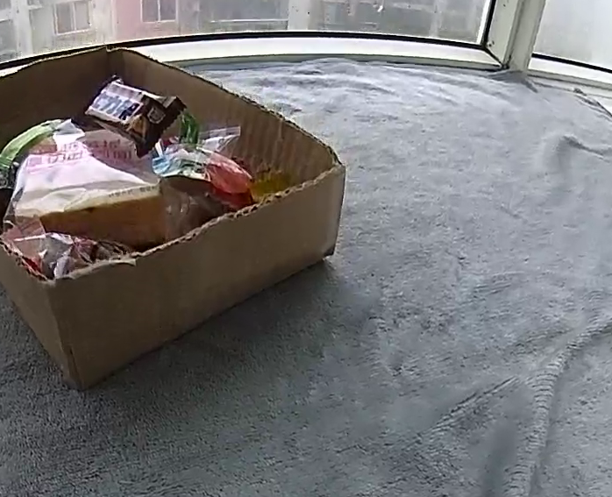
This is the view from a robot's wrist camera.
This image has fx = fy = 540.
Prompt: camera to the spot at pixel <394, 208> distance pls
Measure in centimeters. Number only.
Response: 36.7

Prompt: Does the spot at pixel <159, 354> or the spot at pixel <270, 122> sit farther from the camera?
Response: spot at pixel <270, 122>

Prompt: Estimate how far from the lens the spot at pixel <1, 53> is. Measure in centimeters. Number only.
Response: 47.5

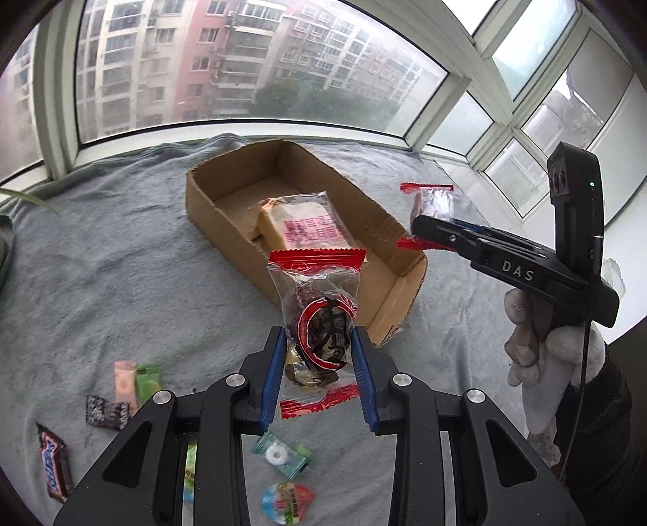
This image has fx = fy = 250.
Prompt: camera to the spot at pixel <232, 331> distance pls
Measure in centimeters. Number only.
Response: 21.6

Prompt: Does the spot at pixel <233, 128> or the spot at pixel <151, 104> sit farther from the camera?
Response: spot at pixel <233, 128>

Prompt: Estimate how far from the lens the spot at pixel <214, 425> is. Measure in centimeters. Number only.
Response: 5.3

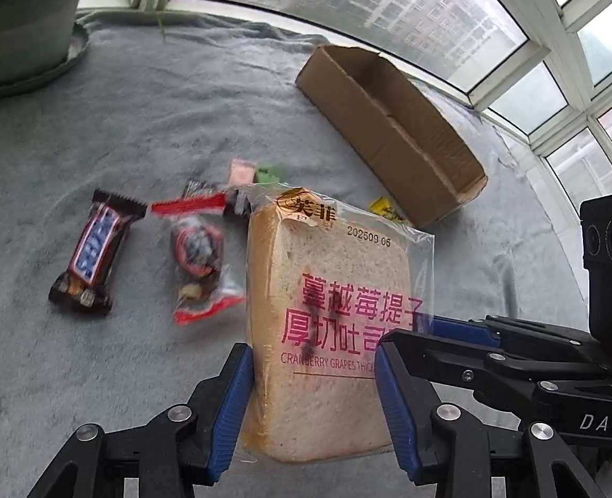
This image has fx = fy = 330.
Prompt: camera to the spot at pixel <298, 6> distance pls
Measure in centimeters. Number only.
Response: 44.2

Prompt: Does the spot at pixel <249, 29> or the spot at pixel <552, 294> sit farther from the camera?
Response: spot at pixel <552, 294>

Prompt: Estimate how far from the lens the spot at pixel <398, 361> is. Measure in centimeters. Number only.
Response: 10.3

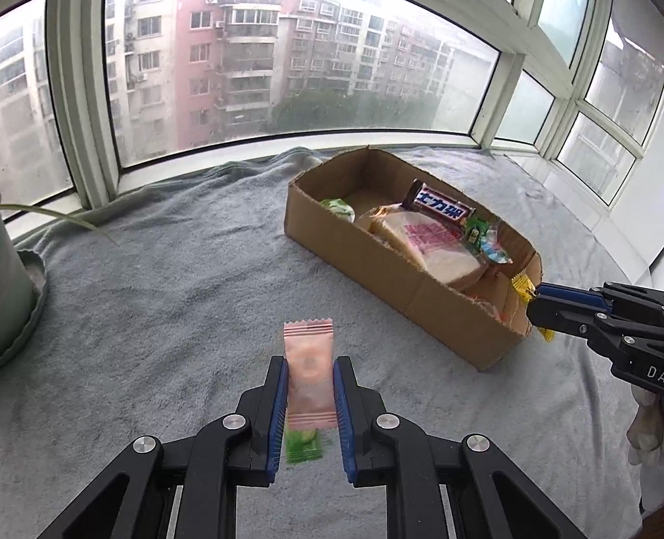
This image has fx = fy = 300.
Prompt: camera to the spot at pixel <342, 225> distance pls
Measure in centimeters. Number only.
Response: 24.8

Prompt: Does the spot at pixel <525, 235> or the spot at pixel <413, 397> sit farther from the camera?
Response: spot at pixel <525, 235>

Prompt: Estimate how far from the lens the spot at pixel <335, 406> is. Measure in centimeters. Number only.
Response: 10.5

